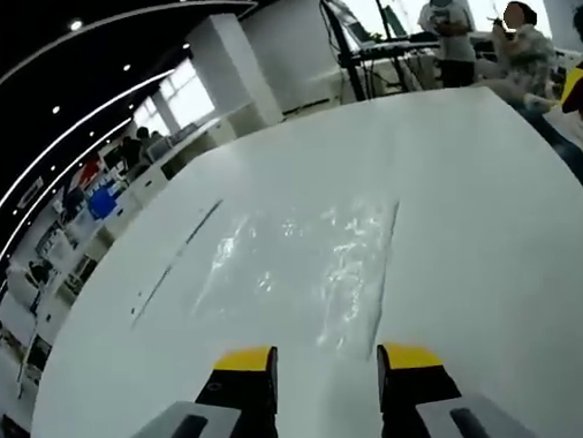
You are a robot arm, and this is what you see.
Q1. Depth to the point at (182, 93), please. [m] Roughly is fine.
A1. The depth is 4.61 meters.

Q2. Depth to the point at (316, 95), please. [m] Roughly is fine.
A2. The depth is 4.41 meters.

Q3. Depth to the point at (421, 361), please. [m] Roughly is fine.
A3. The depth is 0.07 meters.

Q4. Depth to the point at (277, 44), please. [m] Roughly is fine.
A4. The depth is 3.91 meters.

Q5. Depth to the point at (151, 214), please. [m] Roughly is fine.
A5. The depth is 0.71 meters.

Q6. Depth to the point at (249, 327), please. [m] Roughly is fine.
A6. The depth is 0.20 meters.

